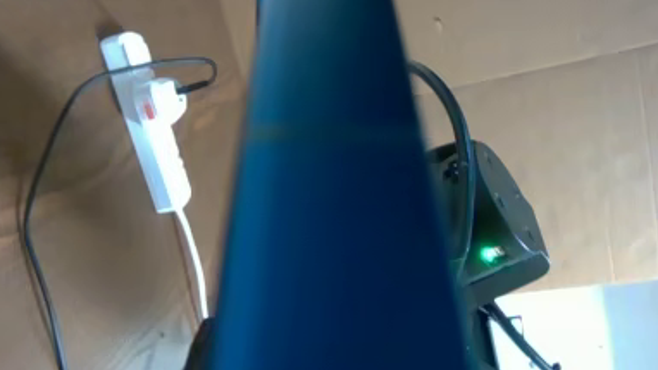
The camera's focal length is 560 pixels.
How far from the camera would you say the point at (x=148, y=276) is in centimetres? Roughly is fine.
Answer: 61 cm.
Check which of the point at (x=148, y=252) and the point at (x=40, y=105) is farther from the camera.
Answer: The point at (x=148, y=252).
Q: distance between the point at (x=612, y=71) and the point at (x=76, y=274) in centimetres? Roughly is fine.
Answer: 82 cm.
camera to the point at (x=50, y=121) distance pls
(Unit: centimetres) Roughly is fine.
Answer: 49 cm.
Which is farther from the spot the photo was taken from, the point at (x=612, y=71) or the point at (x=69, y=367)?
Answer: The point at (x=612, y=71).
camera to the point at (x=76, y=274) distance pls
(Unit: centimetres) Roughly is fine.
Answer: 49 cm.
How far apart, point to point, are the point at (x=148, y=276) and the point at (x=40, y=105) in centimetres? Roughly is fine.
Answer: 22 cm.
